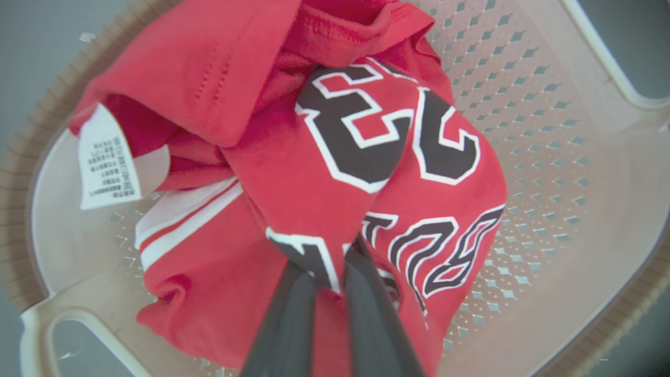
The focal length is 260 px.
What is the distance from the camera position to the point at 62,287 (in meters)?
0.136

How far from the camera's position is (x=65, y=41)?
0.198 m

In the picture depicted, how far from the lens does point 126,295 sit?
170 millimetres

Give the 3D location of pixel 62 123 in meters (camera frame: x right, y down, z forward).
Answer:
(-0.136, -0.038, 0.117)

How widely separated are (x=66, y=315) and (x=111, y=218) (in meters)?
0.075

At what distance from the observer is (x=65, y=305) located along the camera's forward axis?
0.133 metres

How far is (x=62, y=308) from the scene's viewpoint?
5.17 inches

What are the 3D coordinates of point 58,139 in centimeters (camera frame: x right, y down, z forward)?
(-14.5, -3.2, 12.3)

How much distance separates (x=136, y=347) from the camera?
153mm

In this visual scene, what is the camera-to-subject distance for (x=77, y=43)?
199 millimetres

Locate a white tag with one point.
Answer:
[107, 163]

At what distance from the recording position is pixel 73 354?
213mm
